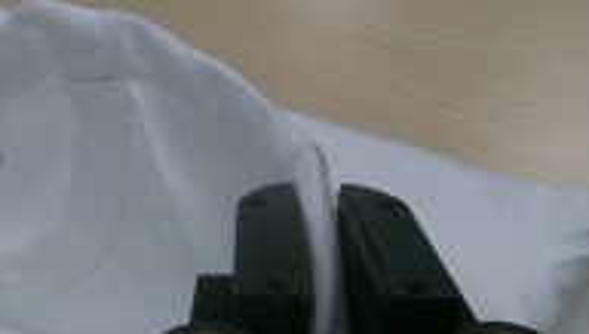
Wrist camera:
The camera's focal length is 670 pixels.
What's the depth to the spot at pixel [565, 4]? Seen from the camera, the spot at pixel [565, 4] lies at a depth of 362 mm.
Give the depth of the spot at pixel [299, 50] relative to the camera. The spot at pixel [299, 50] is at a depth of 326 mm.
Checking: how far is the spot at pixel [7, 53] from my camera right now? The estimated depth of the spot at pixel [7, 53] from the camera is 176 mm.
Please identify which of the spot at pixel [283, 10] and the spot at pixel [427, 130] is nearest the camera. The spot at pixel [283, 10] and the spot at pixel [427, 130] differ in depth, and the closer of them is the spot at pixel [427, 130].
